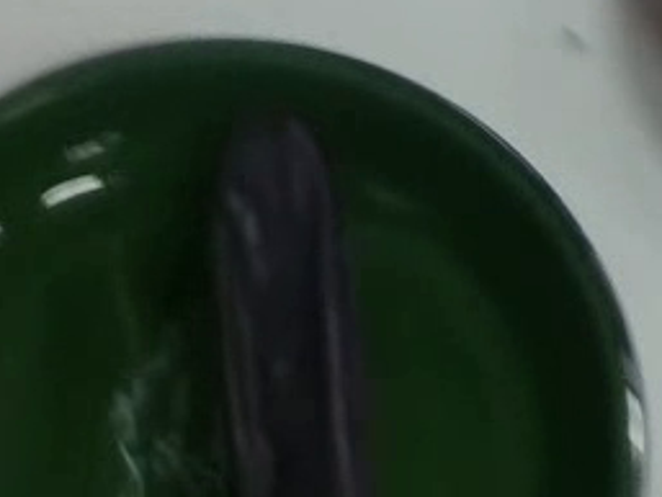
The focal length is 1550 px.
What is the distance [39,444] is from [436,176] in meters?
0.13

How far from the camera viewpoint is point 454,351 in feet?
1.42

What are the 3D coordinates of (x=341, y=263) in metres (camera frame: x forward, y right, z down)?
(0.416, 0.003, 0.004)

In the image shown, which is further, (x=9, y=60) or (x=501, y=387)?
(x=9, y=60)

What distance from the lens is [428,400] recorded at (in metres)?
0.43

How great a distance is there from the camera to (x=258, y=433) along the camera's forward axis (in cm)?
39.2

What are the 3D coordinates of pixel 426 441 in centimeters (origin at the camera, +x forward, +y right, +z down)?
(42.3, 2.6, 5.3)

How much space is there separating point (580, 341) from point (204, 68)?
0.430 ft

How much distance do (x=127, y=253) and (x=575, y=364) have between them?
130mm

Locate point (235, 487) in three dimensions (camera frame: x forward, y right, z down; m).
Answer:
(0.393, -0.024, 0.061)

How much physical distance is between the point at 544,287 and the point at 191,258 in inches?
3.95

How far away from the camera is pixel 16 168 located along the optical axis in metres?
0.44

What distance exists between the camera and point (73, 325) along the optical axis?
1.434 ft

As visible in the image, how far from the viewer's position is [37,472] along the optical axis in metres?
0.42

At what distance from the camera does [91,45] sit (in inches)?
18.81

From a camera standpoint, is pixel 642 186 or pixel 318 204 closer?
pixel 318 204

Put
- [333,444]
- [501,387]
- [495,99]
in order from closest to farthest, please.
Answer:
[333,444]
[501,387]
[495,99]

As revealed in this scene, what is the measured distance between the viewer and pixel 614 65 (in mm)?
475

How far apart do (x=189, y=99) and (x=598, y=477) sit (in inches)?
6.18

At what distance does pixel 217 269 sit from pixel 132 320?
0.123ft

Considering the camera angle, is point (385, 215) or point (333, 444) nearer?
point (333, 444)

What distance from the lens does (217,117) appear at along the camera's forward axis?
0.45m

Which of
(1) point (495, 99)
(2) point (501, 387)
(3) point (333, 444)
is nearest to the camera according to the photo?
(3) point (333, 444)
